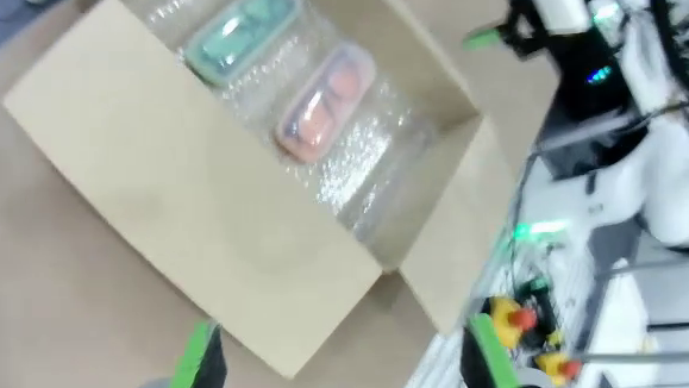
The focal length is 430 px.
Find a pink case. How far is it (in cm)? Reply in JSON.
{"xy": [311, 125], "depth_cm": 47.7}
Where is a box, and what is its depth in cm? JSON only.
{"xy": [120, 117], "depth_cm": 30.2}
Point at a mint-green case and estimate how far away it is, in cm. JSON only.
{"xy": [226, 45], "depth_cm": 42.0}
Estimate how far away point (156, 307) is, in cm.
37.0
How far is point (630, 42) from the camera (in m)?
1.669
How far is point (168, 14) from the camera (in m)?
0.405
